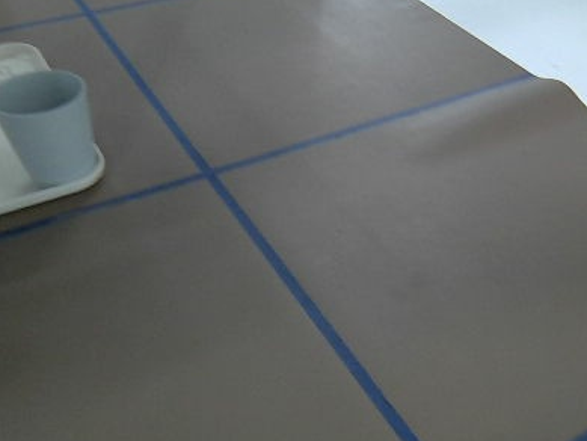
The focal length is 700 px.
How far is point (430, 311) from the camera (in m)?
0.534
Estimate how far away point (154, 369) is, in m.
0.487
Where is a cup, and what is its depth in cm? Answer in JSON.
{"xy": [39, 107], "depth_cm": 61.9}
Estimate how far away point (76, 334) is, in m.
0.507
